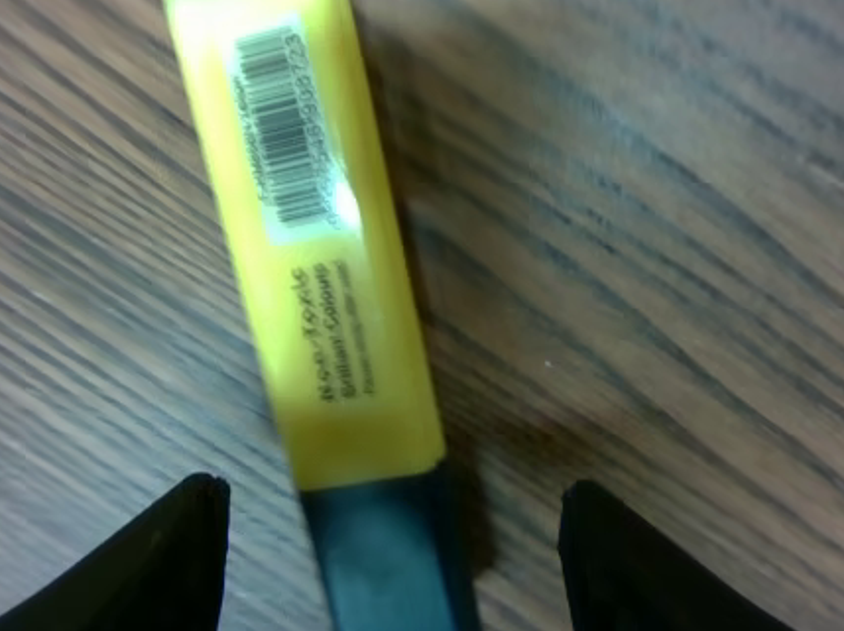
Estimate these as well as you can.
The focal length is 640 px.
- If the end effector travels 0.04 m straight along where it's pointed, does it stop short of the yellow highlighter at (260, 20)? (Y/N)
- N
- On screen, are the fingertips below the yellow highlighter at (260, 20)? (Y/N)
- Y.
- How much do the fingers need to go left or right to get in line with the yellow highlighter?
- That's 0.018 m to the left.
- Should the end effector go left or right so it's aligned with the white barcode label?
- Hmm, left.
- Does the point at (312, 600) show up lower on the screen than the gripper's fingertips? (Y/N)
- Y.
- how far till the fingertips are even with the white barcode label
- 0.014 m.
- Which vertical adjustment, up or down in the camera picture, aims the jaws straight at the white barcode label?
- Head up to aim at the white barcode label.
